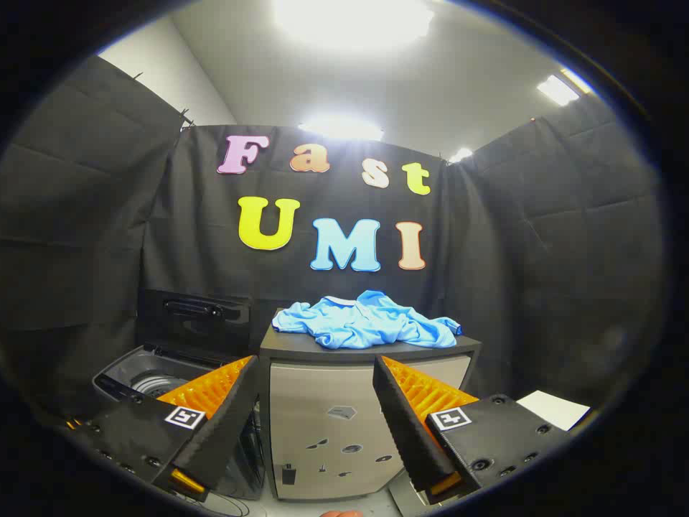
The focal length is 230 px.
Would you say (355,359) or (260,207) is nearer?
(355,359)

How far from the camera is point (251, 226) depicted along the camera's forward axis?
113.2 cm

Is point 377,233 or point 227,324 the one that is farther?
point 377,233

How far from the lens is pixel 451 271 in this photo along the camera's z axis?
126.9 cm

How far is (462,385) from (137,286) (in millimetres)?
1285

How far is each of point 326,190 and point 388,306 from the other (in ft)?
3.001

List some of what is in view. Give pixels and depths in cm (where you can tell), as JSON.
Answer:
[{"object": "dark top-loading washing machine", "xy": [145, 373], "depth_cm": 43.4}, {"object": "crumpled light-blue shirt", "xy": [364, 323], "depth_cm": 39.5}, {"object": "black cloth wall", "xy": [73, 215]}, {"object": "handle", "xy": [187, 307], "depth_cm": 52.4}]

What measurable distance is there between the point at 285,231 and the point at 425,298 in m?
0.856

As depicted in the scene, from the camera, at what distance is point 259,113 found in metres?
2.192

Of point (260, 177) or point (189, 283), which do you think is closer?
point (189, 283)

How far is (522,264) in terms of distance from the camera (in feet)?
3.005

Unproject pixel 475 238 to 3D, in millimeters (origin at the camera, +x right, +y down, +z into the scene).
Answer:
(749, -139, 1192)

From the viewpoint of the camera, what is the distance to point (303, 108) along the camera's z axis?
2.187 m

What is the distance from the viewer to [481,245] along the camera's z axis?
3.762 ft

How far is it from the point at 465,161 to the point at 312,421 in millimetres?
1741

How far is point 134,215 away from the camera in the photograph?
2.510ft

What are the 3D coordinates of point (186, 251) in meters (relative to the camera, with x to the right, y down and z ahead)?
(-0.770, -0.047, 0.972)

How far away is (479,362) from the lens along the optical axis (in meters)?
0.940
